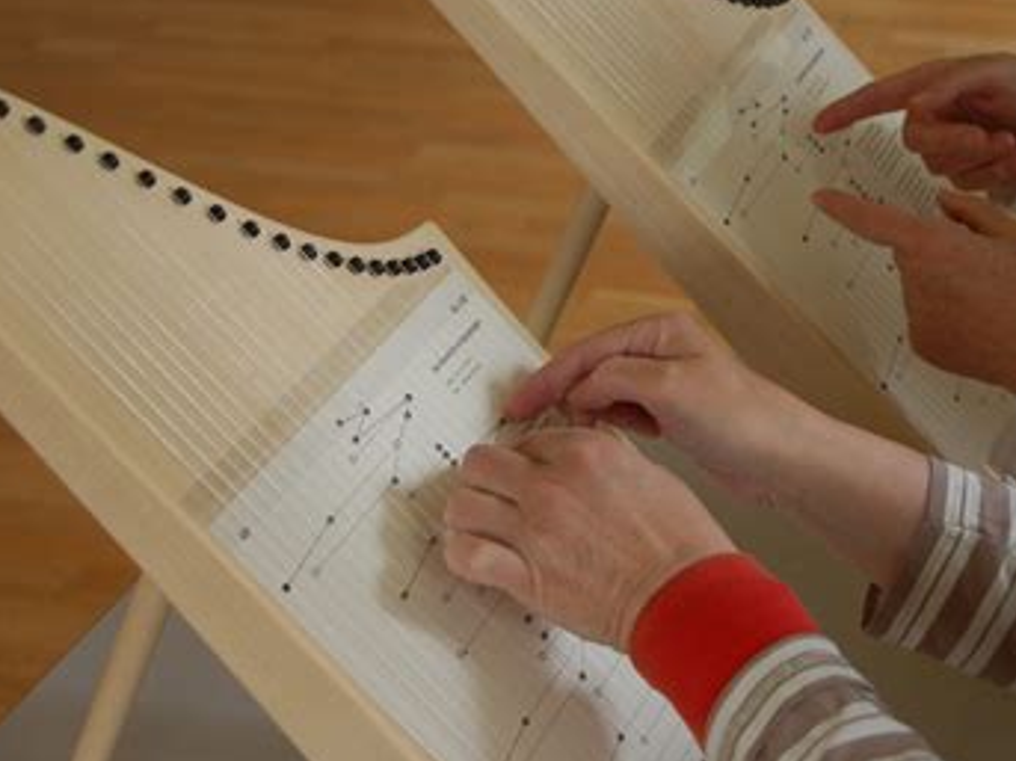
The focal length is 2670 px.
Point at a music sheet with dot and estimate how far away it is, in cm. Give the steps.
Position in the image: (801, 241)
Edges: (742, 63), (961, 460)
Size in pixels = sqrt((961 - 742)^2 + (460 - 63)^2) = 453 px
Real size ≈ 27.0 cm
Depth = focal length * real size / size in pixels = 2670 * 27.0 / 453 = 159.1 cm
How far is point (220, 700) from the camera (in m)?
1.776
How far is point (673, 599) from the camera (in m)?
1.162
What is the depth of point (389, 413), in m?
1.272
